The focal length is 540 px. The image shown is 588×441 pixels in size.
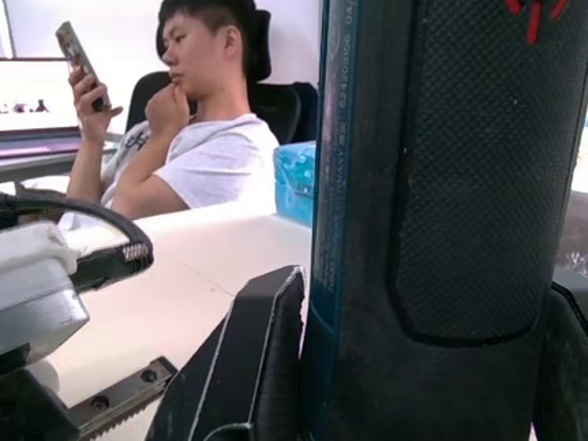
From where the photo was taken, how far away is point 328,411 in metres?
0.076

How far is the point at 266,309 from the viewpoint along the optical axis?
0.252 feet

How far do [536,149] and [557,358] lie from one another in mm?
30

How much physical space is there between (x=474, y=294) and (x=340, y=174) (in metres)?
0.023

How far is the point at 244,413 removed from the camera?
6.0 centimetres

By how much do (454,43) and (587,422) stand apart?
1.92 inches

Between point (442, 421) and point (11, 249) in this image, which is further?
point (11, 249)

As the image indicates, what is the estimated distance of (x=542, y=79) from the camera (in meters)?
0.061

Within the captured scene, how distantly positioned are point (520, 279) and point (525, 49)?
0.093ft

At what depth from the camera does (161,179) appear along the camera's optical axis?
0.951m

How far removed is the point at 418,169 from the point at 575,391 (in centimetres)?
3.6

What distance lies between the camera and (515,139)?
0.062 metres

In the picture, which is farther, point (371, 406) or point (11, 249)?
point (11, 249)

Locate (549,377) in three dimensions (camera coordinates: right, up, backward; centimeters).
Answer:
(3.7, -2.3, -7.4)

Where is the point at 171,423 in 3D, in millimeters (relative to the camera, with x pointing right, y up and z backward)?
(-14, -23, -61)

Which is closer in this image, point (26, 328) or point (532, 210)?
point (532, 210)

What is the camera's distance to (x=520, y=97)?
6.1cm

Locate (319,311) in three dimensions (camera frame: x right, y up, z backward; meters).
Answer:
(0.004, -0.013, -0.076)

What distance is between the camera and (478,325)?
0.068 meters

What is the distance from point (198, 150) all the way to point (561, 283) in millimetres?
916

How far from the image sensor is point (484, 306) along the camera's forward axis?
6.7 centimetres
